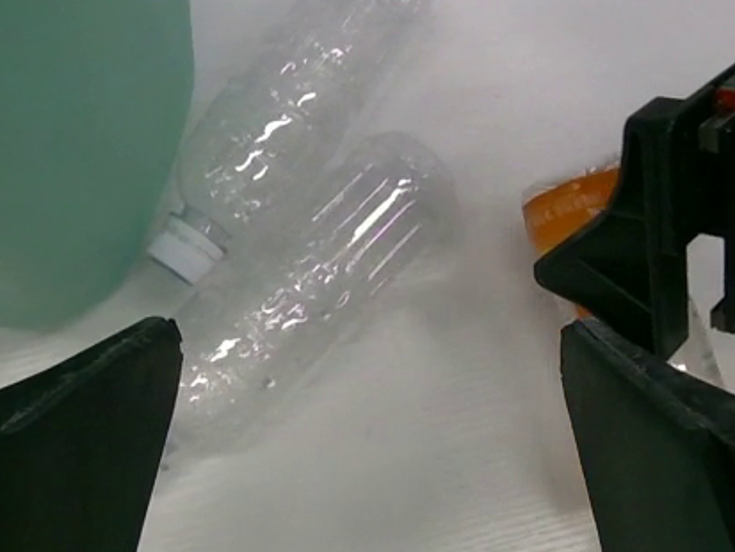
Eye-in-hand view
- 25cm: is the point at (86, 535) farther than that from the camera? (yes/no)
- no
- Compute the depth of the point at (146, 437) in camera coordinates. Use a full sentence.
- The range from the camera to the point at (146, 437) is 13.4cm.
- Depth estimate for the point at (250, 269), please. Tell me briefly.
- The point at (250, 269) appears at a camera distance of 33.6cm.
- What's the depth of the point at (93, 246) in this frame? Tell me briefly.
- The point at (93, 246) is at a depth of 28.4cm.
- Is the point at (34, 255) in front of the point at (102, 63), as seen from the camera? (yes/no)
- no
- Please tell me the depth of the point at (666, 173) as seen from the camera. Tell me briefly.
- The depth at the point at (666, 173) is 22.2cm.
